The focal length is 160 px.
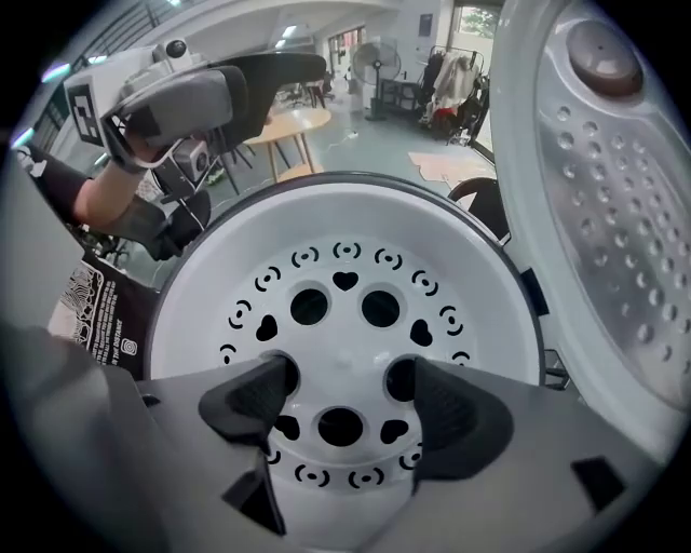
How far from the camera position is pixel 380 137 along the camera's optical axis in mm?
2905

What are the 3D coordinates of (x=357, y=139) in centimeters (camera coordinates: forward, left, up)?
(290.5, -22.2, 302.2)

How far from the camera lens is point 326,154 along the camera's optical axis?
2.69 meters

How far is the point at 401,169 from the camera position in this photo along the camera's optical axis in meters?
2.38

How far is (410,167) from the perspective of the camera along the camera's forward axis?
7.821 feet

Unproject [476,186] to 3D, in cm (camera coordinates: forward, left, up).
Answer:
(84.9, -86.8, 63.3)

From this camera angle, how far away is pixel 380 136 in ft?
9.62

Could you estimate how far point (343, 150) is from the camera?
2718 mm

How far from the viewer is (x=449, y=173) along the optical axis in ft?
7.66

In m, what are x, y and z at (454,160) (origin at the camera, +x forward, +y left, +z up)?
(2.506, -2.117, 2.390)

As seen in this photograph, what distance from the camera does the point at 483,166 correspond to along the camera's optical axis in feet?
8.04

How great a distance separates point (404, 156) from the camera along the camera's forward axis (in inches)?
100.45
